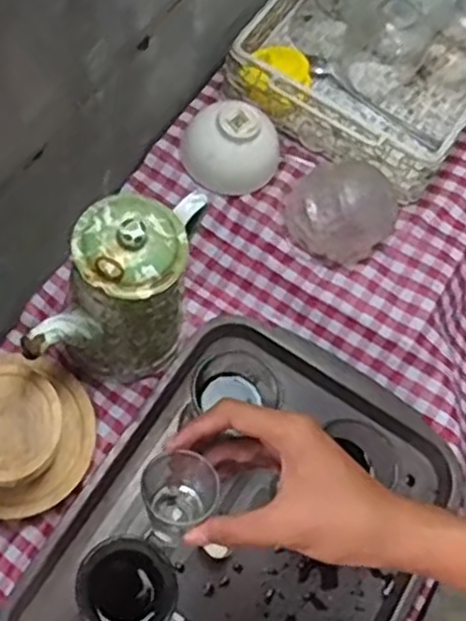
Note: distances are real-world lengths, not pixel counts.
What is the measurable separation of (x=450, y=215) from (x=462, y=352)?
0.154m

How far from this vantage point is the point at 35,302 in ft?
2.495

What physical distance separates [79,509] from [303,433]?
0.335 m

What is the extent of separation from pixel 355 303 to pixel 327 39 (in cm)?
36.1

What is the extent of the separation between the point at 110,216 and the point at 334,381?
1.044ft

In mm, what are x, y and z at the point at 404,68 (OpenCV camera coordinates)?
(206, -296, 935)

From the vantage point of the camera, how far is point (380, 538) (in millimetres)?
442

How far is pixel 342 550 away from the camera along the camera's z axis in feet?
1.454

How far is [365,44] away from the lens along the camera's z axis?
92.5cm

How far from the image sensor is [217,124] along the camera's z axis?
791mm

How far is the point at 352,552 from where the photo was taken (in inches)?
17.38

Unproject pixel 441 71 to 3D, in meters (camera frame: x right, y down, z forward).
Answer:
(0.257, -0.300, 0.963)

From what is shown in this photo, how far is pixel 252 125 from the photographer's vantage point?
80.0 cm

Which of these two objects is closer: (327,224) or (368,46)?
(327,224)

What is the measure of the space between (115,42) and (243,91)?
0.281 metres

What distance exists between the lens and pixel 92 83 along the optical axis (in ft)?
1.969

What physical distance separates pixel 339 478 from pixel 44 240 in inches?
15.56

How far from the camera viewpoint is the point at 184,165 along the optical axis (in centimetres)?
83.2

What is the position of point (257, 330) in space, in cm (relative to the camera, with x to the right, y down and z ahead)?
(2.4, 2.1, 79.9)
